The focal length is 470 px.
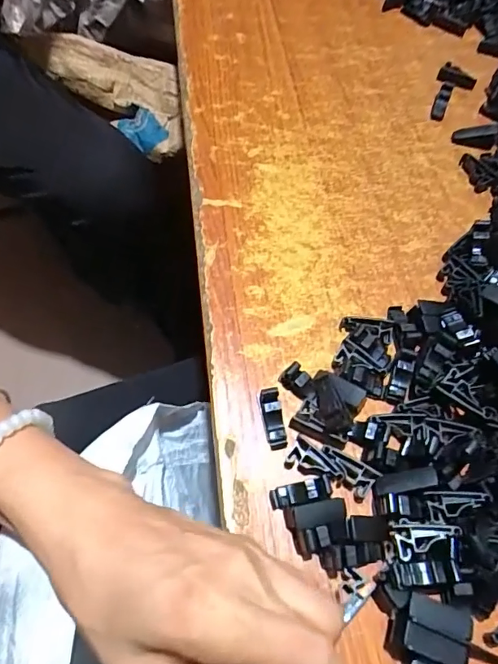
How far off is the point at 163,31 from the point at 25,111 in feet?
0.806

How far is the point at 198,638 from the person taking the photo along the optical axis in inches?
6.20

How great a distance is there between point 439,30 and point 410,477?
1.312 feet

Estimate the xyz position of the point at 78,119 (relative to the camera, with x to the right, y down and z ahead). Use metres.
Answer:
(-0.191, -0.238, 0.531)

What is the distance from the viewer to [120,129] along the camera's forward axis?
55.8cm

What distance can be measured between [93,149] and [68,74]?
0.118 meters

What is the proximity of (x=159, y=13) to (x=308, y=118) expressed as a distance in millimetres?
455

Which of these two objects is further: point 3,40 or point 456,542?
point 3,40

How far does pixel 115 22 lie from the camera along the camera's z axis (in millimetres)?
700

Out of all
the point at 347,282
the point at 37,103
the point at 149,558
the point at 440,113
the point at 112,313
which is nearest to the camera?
the point at 149,558

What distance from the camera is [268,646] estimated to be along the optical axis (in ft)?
0.504

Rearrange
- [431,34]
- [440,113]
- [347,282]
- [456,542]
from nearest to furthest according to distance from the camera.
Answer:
[456,542]
[347,282]
[440,113]
[431,34]

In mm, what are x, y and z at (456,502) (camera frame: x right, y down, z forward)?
(98, 80, 224)

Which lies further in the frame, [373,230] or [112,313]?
[112,313]

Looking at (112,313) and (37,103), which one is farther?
(112,313)

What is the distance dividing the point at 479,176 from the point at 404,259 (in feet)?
0.314

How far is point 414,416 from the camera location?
0.822 ft

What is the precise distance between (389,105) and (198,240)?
20.1 centimetres

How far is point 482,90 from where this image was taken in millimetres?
386

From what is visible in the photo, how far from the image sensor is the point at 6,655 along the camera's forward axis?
222mm

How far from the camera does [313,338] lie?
0.917 feet

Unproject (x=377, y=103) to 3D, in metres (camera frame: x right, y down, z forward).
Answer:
(0.102, -0.182, 0.379)

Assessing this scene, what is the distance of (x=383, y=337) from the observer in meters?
0.274
